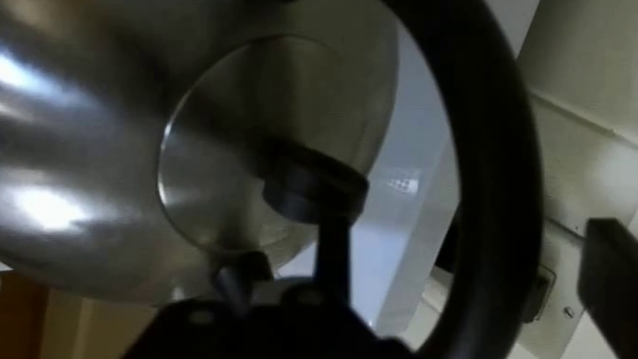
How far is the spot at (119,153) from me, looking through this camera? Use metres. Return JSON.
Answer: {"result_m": 0.201}
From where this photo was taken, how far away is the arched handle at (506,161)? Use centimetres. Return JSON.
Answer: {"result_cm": 13.8}
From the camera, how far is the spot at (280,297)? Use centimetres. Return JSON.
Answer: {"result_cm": 12.4}
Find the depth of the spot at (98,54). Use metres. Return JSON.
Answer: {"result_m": 0.194}
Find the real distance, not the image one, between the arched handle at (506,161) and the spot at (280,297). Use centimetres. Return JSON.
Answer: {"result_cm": 5.3}
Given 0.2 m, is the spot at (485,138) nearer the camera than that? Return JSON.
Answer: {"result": true}
